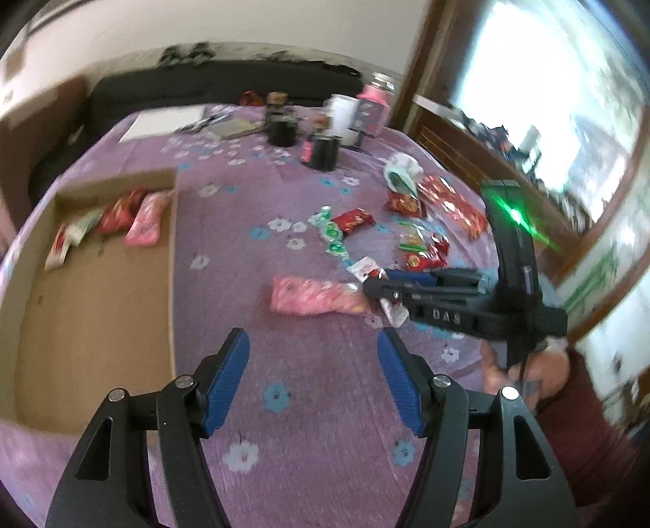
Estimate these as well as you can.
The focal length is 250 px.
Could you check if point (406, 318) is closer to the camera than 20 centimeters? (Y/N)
N
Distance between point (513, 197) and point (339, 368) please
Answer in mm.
177 millimeters
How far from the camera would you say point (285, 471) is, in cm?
13 centimeters
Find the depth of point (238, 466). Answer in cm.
12 centimeters
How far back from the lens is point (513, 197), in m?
0.11 meters
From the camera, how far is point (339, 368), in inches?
7 inches
